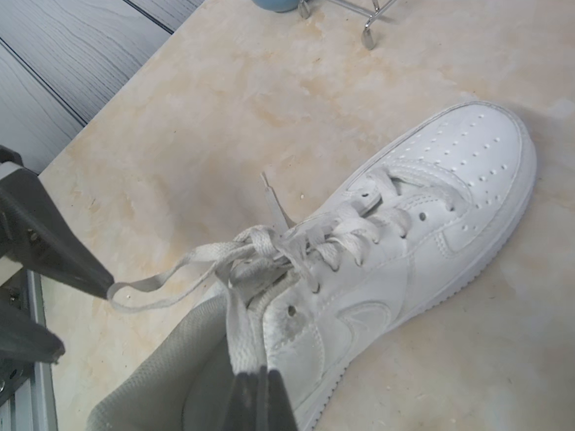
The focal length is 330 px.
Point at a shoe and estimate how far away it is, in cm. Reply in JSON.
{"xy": [315, 288], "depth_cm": 14.5}
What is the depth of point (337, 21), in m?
0.368
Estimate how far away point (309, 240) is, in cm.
16.1
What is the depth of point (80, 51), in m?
0.572
